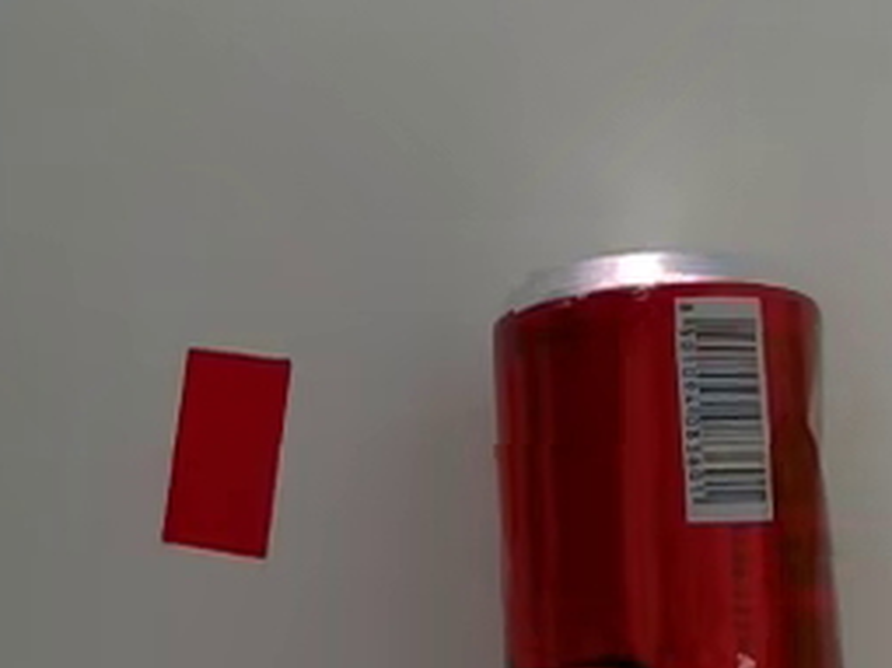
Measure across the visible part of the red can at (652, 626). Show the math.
Actual span ≈ 4.7 cm
Opposite edges: (509, 633), (834, 619)
Span in the image = sqrt((834 - 509)^2 + (633 - 619)^2) = 325 px
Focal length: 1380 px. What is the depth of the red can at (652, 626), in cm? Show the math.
Depth = focal length * actual span / span in the image = 1380 * 4.7 / 325 = 20.0 cm
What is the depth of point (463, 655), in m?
0.241
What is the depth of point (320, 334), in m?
0.249
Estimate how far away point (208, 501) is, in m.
0.245
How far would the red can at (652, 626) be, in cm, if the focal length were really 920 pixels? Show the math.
Depth = focal length * actual span / span in the image = 920 * 4.7 / 325 = 13.3 cm
